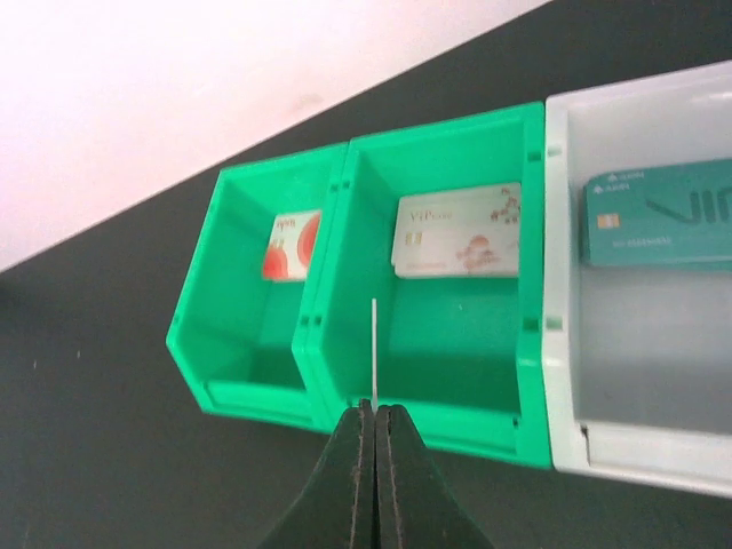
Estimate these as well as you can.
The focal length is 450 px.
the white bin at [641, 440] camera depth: 0.186m
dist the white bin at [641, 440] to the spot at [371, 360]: 0.150m
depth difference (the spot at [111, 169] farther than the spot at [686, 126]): 0.294m
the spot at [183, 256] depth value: 0.470m
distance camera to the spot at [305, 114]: 0.458m
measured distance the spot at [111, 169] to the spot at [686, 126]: 0.538m
